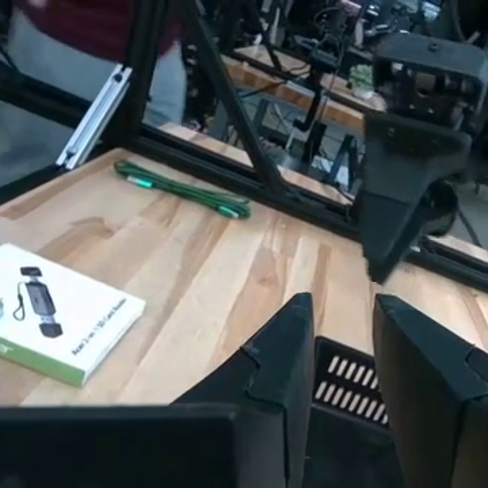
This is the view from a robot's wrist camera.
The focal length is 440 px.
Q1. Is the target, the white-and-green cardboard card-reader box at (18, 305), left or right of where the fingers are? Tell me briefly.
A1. It's left for the white-and-green cardboard card-reader box at (18, 305).

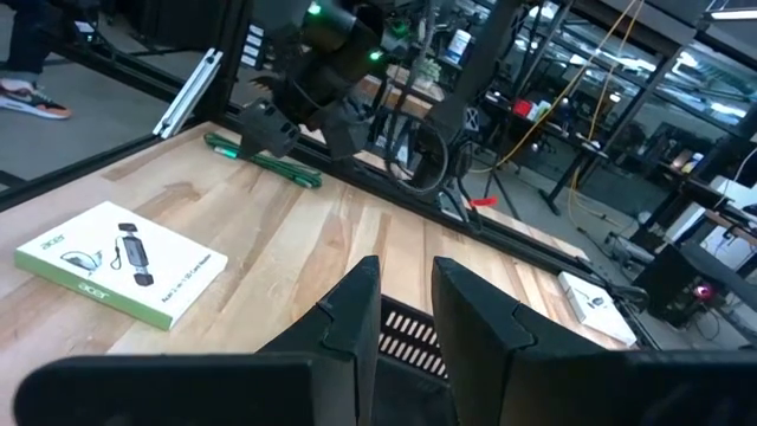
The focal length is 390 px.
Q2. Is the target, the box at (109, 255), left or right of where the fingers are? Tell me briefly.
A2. It's left for the box at (109, 255).

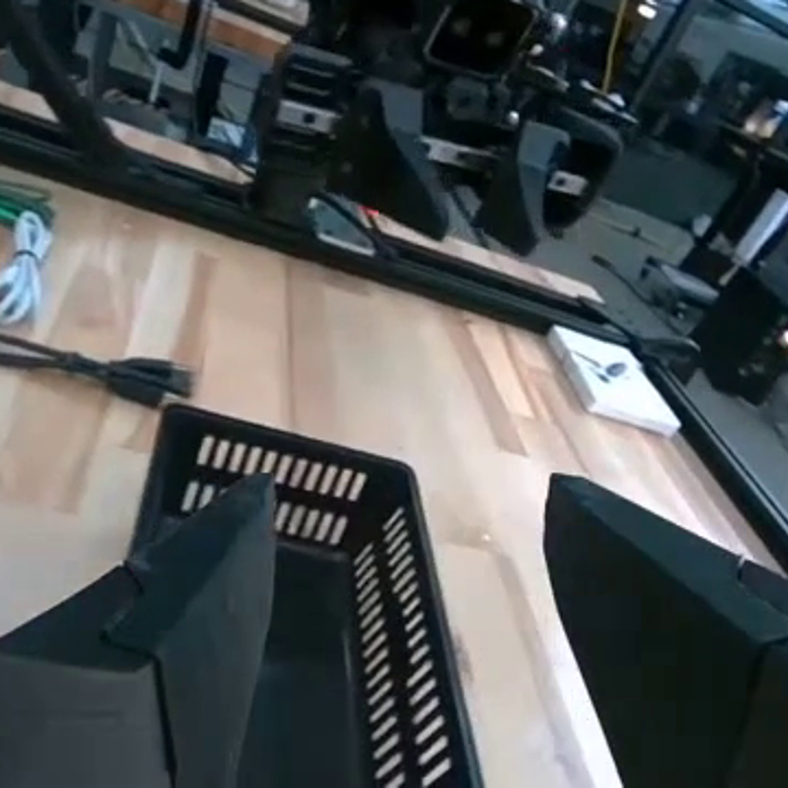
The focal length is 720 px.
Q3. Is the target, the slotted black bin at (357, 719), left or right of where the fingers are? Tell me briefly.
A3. It's left for the slotted black bin at (357, 719).

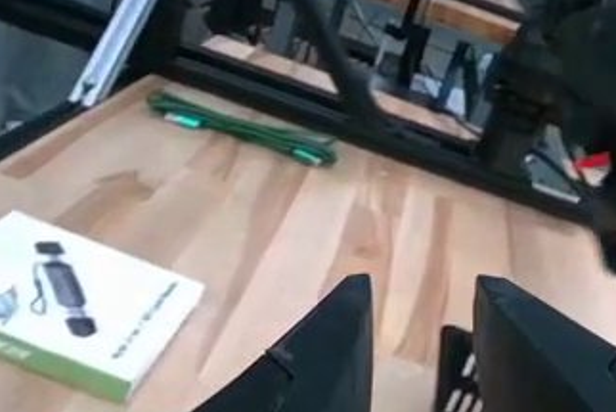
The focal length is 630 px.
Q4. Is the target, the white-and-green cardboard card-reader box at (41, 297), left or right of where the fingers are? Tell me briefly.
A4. It's left for the white-and-green cardboard card-reader box at (41, 297).

